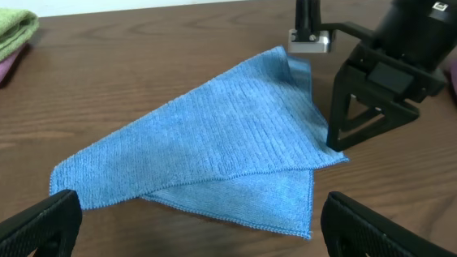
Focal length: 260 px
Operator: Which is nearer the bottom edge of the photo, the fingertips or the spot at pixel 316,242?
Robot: The spot at pixel 316,242.
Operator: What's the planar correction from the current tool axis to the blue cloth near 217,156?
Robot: 2.0 centimeters to the right, then 9.6 centimeters down.
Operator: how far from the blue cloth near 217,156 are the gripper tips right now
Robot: Roughly 18.9 centimeters.
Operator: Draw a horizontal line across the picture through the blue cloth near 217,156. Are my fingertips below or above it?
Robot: Below.
